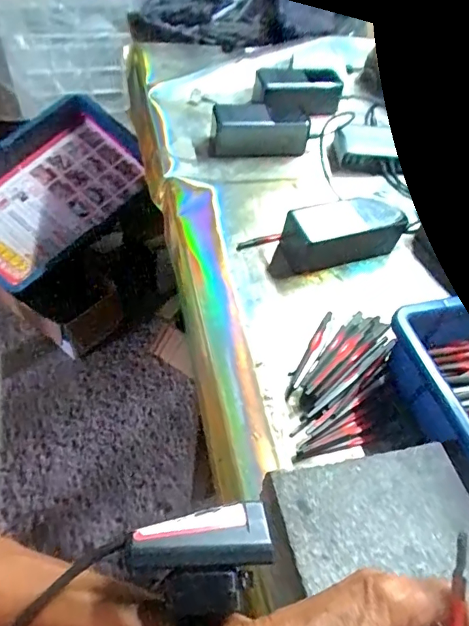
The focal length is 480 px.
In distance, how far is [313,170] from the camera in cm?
66.2

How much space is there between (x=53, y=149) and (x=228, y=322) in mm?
765

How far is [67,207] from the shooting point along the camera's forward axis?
102.4cm

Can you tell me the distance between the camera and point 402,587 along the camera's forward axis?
0.22m

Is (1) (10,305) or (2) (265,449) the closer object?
(2) (265,449)

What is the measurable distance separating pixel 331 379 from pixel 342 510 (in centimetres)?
12.1

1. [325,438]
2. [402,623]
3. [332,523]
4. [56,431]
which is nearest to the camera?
[402,623]

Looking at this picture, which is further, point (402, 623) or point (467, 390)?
point (467, 390)

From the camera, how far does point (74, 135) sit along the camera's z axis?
1037mm

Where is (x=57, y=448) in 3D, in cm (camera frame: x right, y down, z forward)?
(-33.8, 26.0, 91.2)

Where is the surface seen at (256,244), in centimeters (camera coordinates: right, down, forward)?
(2.4, -7.6, 52.4)

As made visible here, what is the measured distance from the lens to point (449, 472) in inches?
13.63

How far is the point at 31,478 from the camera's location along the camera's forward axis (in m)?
0.87

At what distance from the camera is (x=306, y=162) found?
2.192 feet

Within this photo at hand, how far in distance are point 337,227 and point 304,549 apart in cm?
30.6

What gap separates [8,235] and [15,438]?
0.40 m

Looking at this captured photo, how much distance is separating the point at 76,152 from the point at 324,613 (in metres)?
1.05

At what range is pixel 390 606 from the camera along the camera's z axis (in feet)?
0.70

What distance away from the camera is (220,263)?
51.2 cm

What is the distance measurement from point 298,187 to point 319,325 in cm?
22.2

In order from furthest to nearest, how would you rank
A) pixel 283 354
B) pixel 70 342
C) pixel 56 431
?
pixel 70 342
pixel 56 431
pixel 283 354

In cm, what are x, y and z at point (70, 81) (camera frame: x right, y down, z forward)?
(-46.2, -65.1, 134.0)

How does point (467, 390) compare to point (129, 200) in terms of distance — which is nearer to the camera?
point (467, 390)
